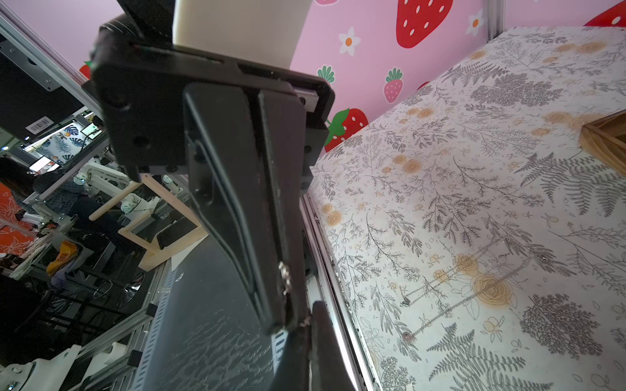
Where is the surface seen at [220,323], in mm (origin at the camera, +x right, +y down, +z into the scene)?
(-189, 266, 472)

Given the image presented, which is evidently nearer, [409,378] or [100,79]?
[100,79]

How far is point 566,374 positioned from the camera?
21.5cm

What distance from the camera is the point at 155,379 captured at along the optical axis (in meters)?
0.467

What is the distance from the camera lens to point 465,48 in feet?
2.235

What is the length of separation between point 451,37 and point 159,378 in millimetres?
1109

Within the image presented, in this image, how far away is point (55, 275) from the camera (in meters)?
2.069

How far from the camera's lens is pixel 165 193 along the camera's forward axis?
25.32 inches

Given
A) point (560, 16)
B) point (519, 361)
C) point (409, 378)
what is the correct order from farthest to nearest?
point (560, 16) > point (409, 378) > point (519, 361)

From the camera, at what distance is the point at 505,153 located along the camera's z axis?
0.390 metres

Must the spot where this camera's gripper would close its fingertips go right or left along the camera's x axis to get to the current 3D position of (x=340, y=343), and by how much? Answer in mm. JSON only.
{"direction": "right", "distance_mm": 48}

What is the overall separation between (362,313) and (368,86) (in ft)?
1.948

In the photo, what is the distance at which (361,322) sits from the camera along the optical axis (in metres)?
0.339

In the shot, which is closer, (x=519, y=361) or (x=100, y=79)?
(x=100, y=79)

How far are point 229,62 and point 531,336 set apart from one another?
1.227 ft

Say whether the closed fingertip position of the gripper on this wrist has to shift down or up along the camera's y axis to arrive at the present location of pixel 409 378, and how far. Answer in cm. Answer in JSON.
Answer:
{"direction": "down", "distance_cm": 16.5}

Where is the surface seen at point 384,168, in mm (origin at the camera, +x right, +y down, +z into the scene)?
(179, -50, 522)

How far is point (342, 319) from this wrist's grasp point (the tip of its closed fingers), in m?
0.302

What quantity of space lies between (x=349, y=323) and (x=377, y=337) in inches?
1.84

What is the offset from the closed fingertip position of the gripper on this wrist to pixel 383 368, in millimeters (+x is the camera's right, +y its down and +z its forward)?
(98, 168, 195)

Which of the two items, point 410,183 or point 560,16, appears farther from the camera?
point 560,16

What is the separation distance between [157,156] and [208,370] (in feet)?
1.545

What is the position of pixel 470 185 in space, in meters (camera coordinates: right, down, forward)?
(0.284, -0.009, 0.386)

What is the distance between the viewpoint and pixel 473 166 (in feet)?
1.337

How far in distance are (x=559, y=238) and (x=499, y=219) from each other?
6.2 cm

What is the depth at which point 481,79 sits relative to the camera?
54.2 cm

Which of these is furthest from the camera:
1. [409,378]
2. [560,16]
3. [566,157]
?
[560,16]
